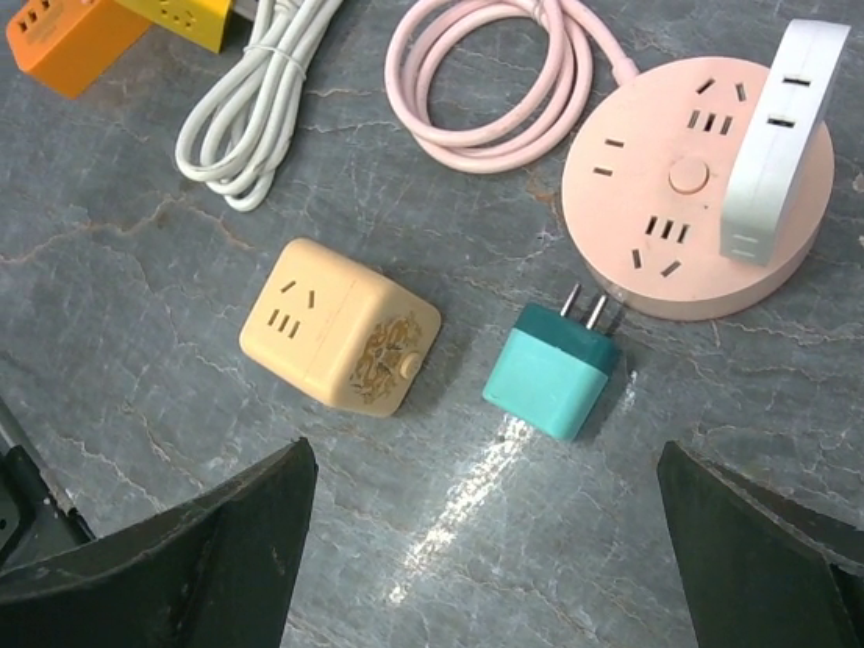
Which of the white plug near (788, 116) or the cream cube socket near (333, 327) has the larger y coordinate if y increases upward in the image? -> the white plug
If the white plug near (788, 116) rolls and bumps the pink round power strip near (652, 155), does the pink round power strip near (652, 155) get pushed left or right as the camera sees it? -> left
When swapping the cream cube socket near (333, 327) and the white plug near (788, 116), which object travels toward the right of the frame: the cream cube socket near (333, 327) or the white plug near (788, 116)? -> the cream cube socket
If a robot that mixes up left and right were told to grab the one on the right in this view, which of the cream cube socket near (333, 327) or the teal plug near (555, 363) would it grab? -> the cream cube socket
